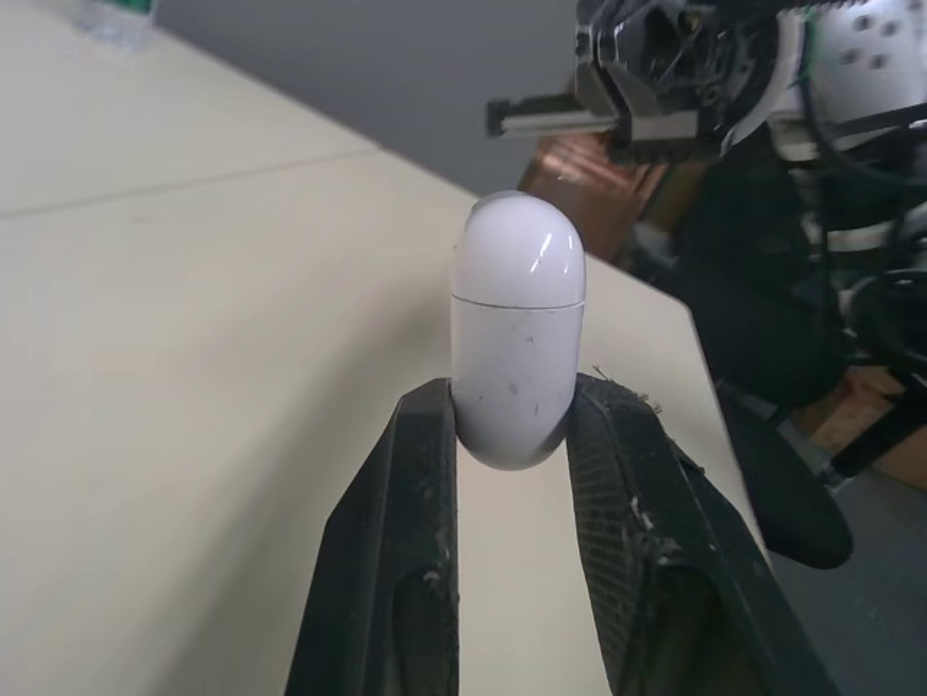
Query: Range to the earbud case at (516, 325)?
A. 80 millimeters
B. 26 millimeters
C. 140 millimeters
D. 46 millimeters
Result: A
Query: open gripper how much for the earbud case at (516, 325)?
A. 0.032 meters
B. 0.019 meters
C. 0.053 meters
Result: B
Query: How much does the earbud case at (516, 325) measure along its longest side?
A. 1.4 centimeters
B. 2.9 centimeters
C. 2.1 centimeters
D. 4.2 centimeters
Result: D
